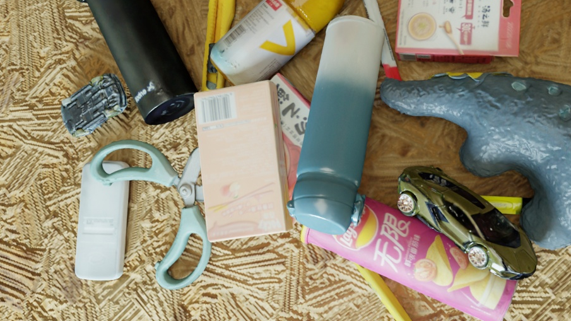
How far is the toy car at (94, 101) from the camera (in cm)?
67.3
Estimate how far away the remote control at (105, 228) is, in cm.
66.9
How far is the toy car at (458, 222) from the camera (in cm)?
56.1
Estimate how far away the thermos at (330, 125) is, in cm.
57.4
